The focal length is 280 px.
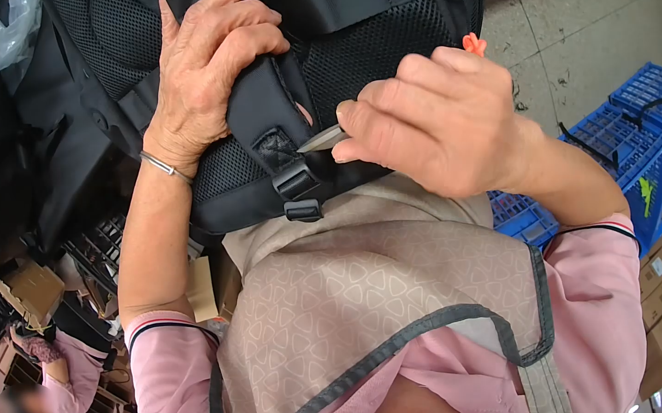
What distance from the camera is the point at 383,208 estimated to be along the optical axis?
29.5cm

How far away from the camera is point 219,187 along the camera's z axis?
0.812 feet

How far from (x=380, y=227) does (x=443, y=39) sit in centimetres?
16.7

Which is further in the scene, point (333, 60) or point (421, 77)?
point (333, 60)

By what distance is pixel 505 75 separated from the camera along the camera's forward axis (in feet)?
0.377

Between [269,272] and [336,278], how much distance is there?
6.2 centimetres

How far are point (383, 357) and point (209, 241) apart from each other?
0.743 ft

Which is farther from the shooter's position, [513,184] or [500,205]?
[500,205]

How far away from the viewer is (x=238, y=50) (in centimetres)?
13.3

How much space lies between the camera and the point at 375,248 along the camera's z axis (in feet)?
0.784

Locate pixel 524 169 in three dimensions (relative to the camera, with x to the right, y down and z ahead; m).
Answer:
(0.130, -0.021, 0.157)

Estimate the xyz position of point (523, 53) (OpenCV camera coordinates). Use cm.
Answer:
(78.4, -58.2, 81.6)

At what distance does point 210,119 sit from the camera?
6.54 inches

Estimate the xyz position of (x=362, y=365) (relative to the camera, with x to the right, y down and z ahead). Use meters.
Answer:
(0.021, 0.105, 0.164)

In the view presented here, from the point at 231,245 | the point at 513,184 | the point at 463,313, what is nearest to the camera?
the point at 463,313

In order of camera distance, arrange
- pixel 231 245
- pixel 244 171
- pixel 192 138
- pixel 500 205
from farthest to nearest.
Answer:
1. pixel 500 205
2. pixel 231 245
3. pixel 244 171
4. pixel 192 138

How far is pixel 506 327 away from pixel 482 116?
124 millimetres

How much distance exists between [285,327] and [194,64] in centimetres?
18.2

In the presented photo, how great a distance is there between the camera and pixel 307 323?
18.1 cm

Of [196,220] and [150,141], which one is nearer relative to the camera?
[150,141]

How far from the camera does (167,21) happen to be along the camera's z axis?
0.453 ft

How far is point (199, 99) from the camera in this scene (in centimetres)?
15.1

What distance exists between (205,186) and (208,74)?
0.129m
